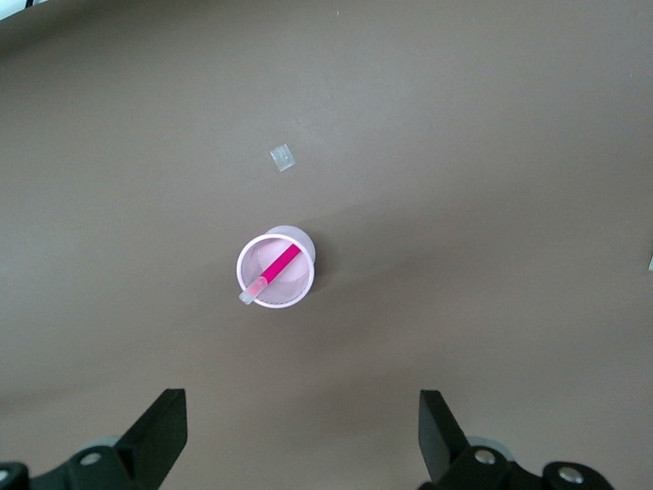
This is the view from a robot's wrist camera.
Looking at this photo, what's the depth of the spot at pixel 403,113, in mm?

511 millimeters

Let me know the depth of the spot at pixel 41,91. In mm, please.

509 millimeters

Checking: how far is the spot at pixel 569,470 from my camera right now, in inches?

3.8 inches

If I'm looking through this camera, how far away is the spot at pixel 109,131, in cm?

51.8 centimeters

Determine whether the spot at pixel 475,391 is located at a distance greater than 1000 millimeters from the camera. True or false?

False

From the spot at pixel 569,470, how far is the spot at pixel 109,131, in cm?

58.7 centimeters

